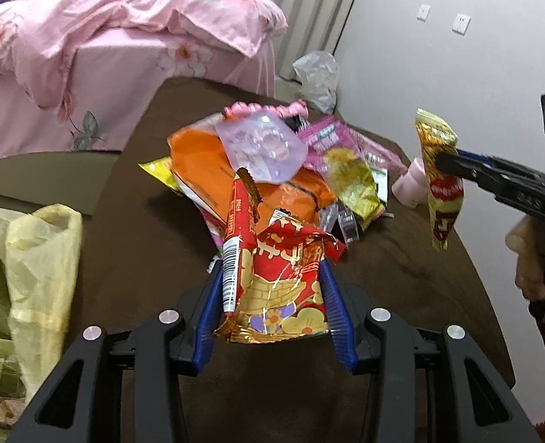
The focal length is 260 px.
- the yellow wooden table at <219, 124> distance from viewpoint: can't see any yellow wooden table
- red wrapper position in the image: <279, 286>
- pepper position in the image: not visible
